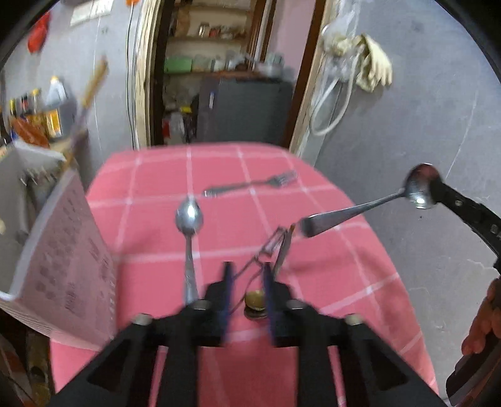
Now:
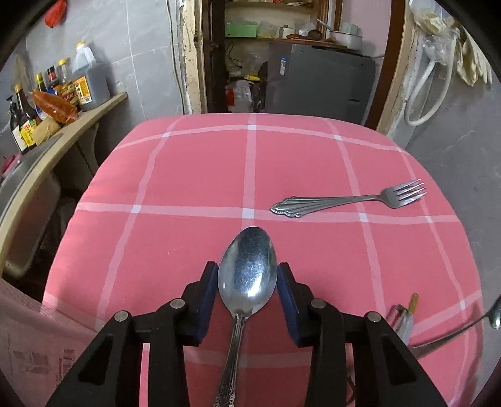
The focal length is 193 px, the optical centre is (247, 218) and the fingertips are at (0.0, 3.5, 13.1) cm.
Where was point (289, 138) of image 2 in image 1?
[210, 159]
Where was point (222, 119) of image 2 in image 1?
[170, 151]
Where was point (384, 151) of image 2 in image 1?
[273, 158]
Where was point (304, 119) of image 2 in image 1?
[221, 145]
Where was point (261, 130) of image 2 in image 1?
[194, 156]
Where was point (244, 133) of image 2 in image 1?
[184, 159]
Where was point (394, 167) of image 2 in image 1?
[279, 166]
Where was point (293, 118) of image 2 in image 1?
[214, 145]
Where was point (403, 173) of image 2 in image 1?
[286, 169]
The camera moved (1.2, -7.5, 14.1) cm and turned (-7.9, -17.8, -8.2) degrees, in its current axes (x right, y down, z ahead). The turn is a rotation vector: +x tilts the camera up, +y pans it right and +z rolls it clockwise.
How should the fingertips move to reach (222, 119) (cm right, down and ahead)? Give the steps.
In image 1: (170, 151)
Lens distortion: too large to triangulate
Estimated depth: about 21.8 cm
Right of the camera: about -3.2 cm
Down from the camera: about -12.4 cm
Offset = (right, down, depth) - fingertips = (-3.2, -12.4, 21.8) - (0.0, 3.5, 13.1) = (-3.2, -15.9, 8.7) cm
Would closing now pinch that exact spot? no
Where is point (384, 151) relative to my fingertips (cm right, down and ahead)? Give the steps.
In image 1: (273, 158)
Lens distortion: too large to triangulate
Estimated depth: about 19.2 cm
Right of the camera: about 17.8 cm
Down from the camera: about -8.7 cm
Offset = (right, down, depth) - fingertips = (17.8, -8.7, 19.2) - (0.0, 3.5, 13.1) = (17.8, -12.2, 6.1) cm
Would closing now pinch that exact spot? no
